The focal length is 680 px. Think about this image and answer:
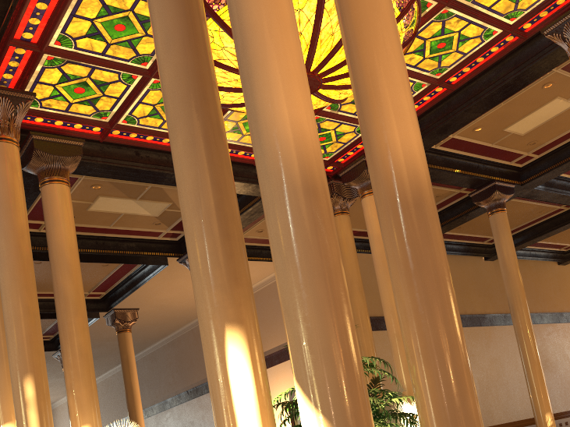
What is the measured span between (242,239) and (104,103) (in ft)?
18.2

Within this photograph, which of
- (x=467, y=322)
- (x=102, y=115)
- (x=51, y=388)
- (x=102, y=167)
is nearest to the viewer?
(x=102, y=115)

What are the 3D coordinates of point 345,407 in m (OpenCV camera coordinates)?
(0.29, 0.90, 3.06)

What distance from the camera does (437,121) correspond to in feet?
35.0

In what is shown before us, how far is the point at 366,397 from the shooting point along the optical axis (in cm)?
316

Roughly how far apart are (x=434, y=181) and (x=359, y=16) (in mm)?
8618

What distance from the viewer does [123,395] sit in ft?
82.3

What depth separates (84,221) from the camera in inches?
490

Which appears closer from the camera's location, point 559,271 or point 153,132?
point 153,132

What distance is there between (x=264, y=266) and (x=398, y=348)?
7226 mm

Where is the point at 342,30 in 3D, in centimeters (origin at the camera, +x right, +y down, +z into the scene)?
(35, -110, 449)

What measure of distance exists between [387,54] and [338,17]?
1.52 ft

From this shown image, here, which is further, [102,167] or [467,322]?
[467,322]

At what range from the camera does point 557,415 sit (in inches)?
718

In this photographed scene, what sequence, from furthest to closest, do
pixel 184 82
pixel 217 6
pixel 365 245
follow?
1. pixel 365 245
2. pixel 217 6
3. pixel 184 82

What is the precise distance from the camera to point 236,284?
13.1ft

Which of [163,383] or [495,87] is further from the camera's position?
[163,383]

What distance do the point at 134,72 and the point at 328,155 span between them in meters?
3.95

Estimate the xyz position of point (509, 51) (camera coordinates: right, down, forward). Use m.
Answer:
(2.97, -2.13, 9.50)

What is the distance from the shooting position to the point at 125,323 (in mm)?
16803

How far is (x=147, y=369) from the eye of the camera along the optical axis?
23.6 metres

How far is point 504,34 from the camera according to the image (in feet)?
30.1

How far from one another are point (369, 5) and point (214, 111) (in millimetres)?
1113
